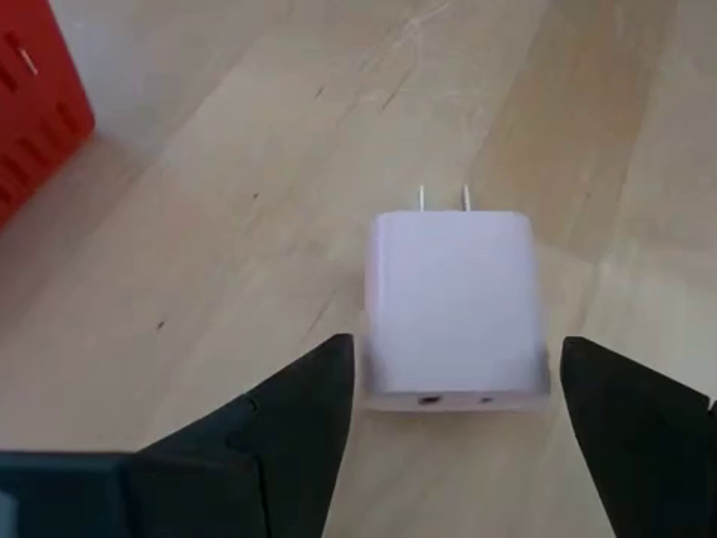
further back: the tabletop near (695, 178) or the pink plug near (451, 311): tabletop
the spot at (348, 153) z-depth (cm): 16.2
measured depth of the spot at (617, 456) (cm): 7.4
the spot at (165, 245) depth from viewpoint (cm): 15.0
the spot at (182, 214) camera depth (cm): 15.5
